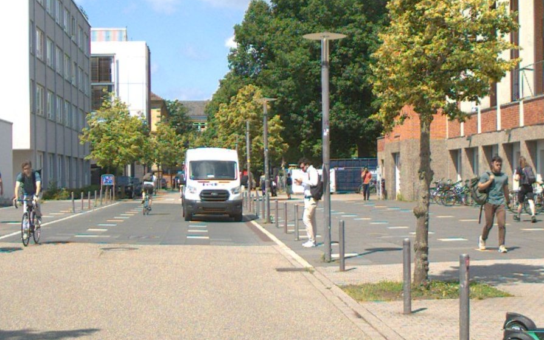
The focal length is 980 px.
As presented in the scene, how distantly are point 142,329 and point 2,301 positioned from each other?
2.66 meters

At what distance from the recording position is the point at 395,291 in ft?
42.7

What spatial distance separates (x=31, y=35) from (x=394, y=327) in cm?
5621

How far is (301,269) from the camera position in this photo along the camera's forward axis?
619 inches

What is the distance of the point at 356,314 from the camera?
35.7ft

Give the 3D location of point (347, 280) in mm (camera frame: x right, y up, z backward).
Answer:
(1066, -1500, -14117)

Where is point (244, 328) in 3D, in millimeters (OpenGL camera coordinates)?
(-274, -1488, -9652)

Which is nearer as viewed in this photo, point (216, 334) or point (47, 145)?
point (216, 334)

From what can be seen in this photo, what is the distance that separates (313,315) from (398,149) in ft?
144

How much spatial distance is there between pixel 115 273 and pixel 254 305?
3.96 m

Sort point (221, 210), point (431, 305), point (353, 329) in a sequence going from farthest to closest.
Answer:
1. point (221, 210)
2. point (431, 305)
3. point (353, 329)

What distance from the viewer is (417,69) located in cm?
1291

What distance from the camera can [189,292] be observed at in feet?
41.4

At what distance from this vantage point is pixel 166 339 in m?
8.85

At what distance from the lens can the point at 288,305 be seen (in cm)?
1150

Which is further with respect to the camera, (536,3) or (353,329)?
(536,3)

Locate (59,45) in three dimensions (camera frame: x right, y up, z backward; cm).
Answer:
(-1640, 917, -7506)

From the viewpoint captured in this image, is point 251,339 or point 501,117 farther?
point 501,117

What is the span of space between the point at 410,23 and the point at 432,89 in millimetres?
878

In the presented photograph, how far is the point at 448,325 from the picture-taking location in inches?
392

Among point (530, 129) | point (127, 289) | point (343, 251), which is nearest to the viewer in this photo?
point (127, 289)

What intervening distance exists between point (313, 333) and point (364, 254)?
28.4ft

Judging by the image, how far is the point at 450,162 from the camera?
51.7m
